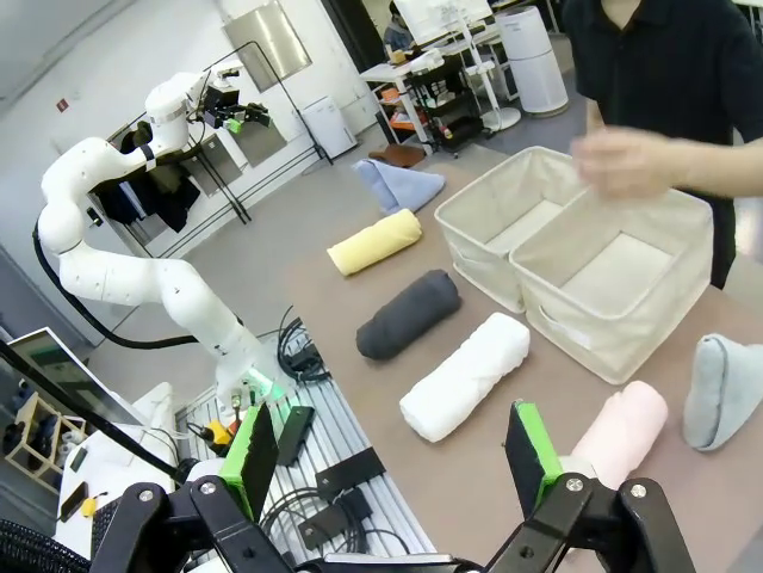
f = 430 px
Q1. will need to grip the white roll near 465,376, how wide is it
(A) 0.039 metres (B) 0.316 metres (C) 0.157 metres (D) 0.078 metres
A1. D

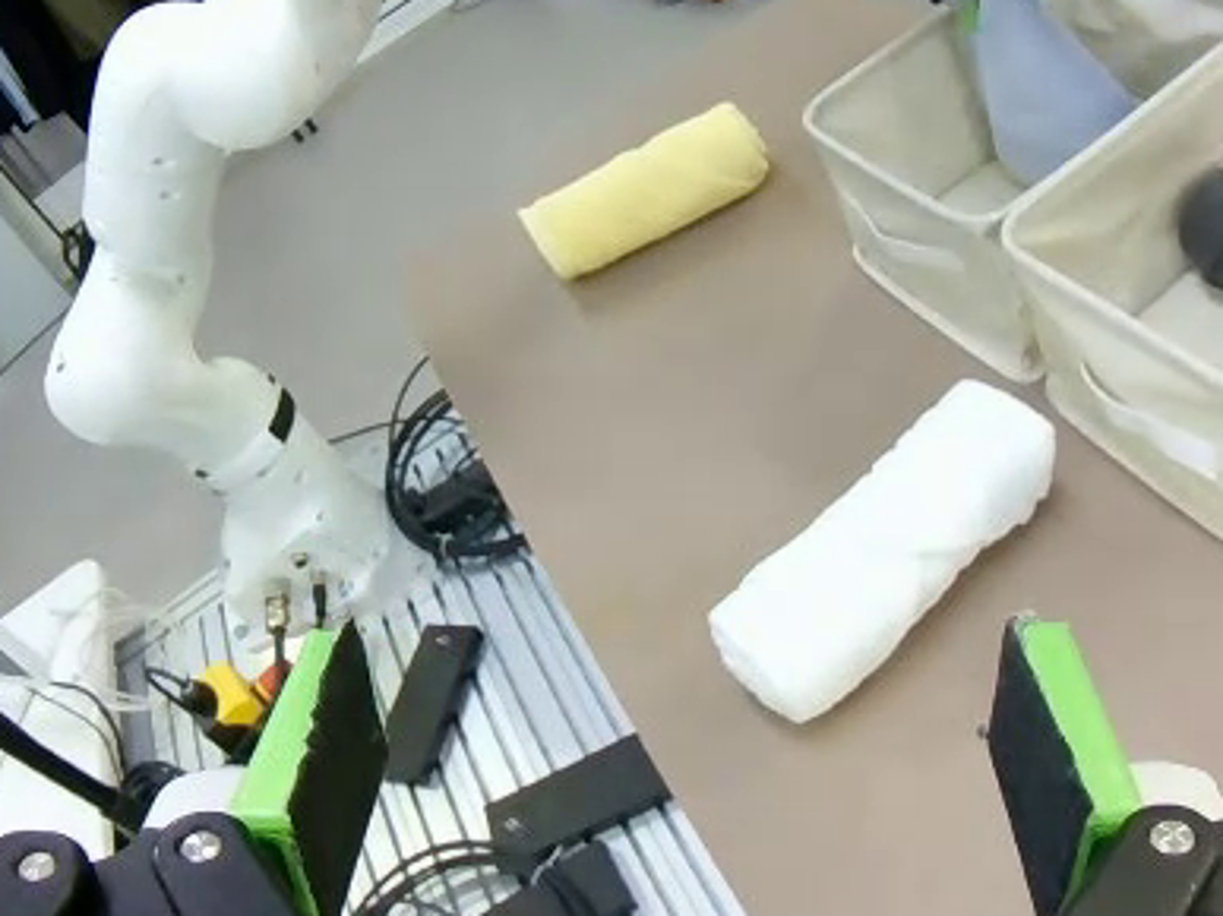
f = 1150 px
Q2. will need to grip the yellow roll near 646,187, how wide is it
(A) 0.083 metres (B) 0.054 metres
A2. A

